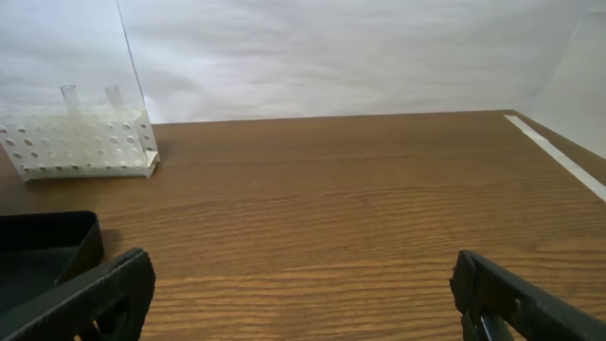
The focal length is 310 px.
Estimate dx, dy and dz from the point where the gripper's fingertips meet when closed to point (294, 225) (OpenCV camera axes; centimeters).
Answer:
(-1.1, 3.3, 26.7)

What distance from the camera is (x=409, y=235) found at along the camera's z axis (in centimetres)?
35.3

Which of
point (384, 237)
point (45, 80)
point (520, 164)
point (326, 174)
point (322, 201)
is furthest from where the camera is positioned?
point (45, 80)

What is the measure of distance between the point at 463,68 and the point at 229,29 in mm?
456

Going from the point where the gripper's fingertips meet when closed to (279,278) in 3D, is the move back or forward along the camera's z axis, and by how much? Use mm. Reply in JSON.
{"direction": "forward", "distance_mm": 203}

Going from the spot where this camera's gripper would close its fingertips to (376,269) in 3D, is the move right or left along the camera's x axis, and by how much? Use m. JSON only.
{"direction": "right", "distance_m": 0.073}

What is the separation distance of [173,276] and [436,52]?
58.3 cm

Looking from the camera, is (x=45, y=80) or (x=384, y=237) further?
(x=45, y=80)

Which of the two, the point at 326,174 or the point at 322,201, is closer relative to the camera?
the point at 322,201

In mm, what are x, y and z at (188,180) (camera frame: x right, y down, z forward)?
(-163, 10, 440)

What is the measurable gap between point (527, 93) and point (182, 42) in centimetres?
70.6

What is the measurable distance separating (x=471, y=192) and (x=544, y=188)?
0.111 metres

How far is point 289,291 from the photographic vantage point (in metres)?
0.289

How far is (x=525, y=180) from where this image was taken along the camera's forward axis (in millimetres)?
450

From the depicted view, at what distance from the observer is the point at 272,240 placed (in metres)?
0.345

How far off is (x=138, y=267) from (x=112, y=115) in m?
0.393

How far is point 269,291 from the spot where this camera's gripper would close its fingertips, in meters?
0.210

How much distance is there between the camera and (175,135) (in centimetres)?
55.6

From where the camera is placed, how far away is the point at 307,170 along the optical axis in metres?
0.465

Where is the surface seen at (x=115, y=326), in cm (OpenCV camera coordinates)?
(-5.2, 4.2, 8.5)

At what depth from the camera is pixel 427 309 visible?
27.4 cm

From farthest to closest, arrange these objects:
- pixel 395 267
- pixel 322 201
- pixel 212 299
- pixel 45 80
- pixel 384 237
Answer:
pixel 45 80, pixel 322 201, pixel 384 237, pixel 395 267, pixel 212 299

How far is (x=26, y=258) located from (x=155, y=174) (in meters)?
0.174

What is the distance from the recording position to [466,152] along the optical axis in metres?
0.519

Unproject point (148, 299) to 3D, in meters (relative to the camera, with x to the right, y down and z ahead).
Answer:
(-0.049, 0.039, 0.096)

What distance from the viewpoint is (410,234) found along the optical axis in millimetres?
355
